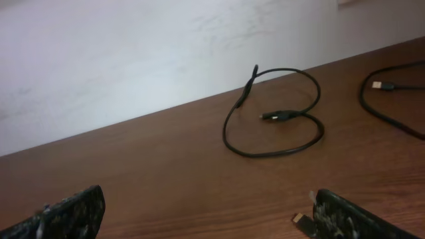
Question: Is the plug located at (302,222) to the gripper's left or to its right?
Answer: Right, as far as I can tell.

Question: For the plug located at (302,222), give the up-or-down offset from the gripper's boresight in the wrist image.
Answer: It's 136 millimeters down.

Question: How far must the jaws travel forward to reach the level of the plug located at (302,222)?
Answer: I'd say 101 millimeters.

